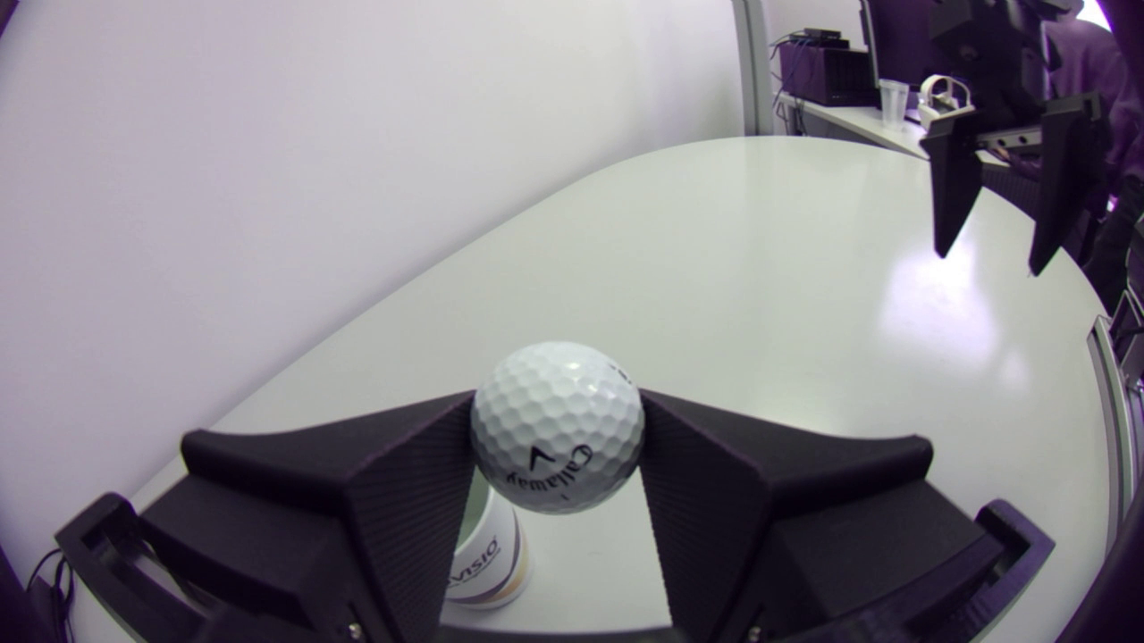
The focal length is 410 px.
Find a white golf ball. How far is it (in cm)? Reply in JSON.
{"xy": [558, 409], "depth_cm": 10.0}
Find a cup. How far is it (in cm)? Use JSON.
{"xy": [490, 572], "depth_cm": 15.4}
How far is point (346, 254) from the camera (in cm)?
48.2
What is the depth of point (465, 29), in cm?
49.4
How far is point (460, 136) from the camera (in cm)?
55.2
